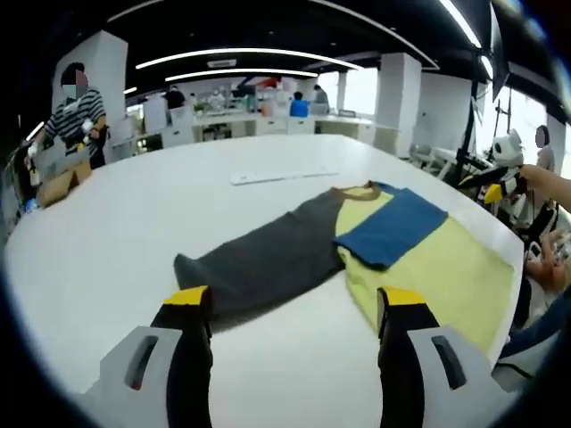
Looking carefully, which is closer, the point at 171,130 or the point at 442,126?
the point at 171,130

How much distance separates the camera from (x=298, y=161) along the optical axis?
602mm

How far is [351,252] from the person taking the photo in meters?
0.257

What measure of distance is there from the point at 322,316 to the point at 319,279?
0.051 meters

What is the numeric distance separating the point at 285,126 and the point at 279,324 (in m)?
2.396

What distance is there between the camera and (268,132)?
222.3 cm

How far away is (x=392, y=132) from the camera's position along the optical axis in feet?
10.659

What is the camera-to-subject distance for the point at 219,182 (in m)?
0.452

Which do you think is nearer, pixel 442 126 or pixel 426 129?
pixel 442 126

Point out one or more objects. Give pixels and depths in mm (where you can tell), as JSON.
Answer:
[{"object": "cardboard box", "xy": [58, 182]}, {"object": "blue sleeve", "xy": [393, 227], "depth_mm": 308}, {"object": "brown collar", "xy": [357, 190], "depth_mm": 429}, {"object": "striped shirt", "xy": [75, 116]}, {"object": "thin white strip", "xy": [284, 176], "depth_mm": 490}, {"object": "white table", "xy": [116, 241]}]

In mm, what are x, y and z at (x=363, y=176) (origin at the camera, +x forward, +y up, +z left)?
(522, 99, -205)

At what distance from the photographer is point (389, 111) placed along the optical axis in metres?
3.323

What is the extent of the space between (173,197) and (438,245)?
1.880ft

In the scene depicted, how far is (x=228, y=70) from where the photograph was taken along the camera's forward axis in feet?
14.797

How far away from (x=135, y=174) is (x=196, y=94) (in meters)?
5.826

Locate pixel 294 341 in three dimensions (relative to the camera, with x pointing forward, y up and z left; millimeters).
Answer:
(154, -128, -1)

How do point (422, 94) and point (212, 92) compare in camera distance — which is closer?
point (422, 94)

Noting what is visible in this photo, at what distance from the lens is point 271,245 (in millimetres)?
272
